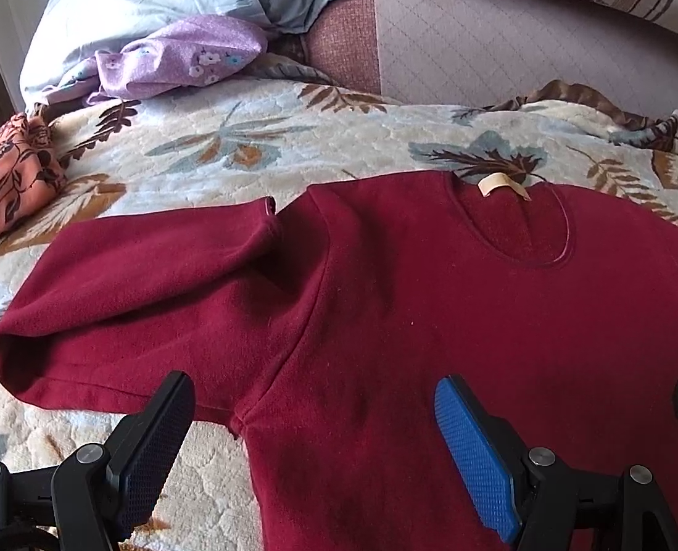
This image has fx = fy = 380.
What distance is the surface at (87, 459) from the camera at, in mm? It's 64 mm away.
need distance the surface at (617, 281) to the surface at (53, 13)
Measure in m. The distance is about 0.941 m.
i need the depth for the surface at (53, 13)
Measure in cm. It's 44.9 cm away.
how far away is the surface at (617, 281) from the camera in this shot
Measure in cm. Around 22.7 cm.
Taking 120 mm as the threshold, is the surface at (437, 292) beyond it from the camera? yes
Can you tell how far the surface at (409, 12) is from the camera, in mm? Looks like 410 mm.
